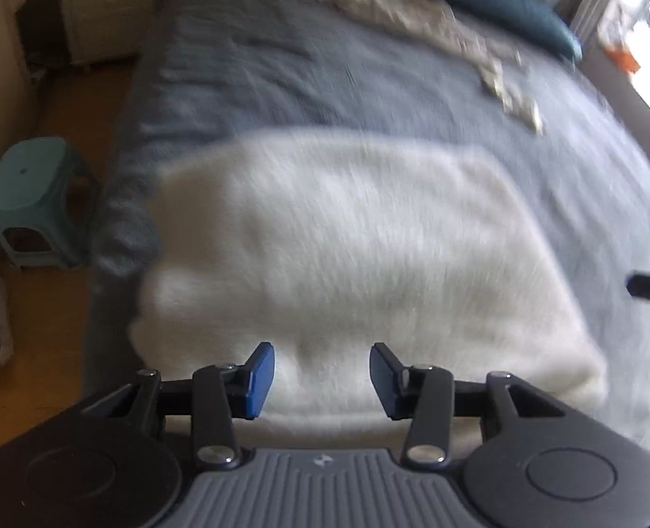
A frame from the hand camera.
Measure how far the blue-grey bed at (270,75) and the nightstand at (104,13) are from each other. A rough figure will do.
110 cm
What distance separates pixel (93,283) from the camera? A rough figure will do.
35 cm
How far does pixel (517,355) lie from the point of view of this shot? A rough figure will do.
19 cm
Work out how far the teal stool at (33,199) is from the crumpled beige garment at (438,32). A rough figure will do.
116 cm
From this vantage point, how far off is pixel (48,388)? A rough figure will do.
66 cm
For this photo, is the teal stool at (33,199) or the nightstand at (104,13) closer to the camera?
The teal stool
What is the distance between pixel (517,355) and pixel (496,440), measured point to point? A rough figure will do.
16 cm
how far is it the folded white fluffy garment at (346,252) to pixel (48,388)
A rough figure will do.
91 cm
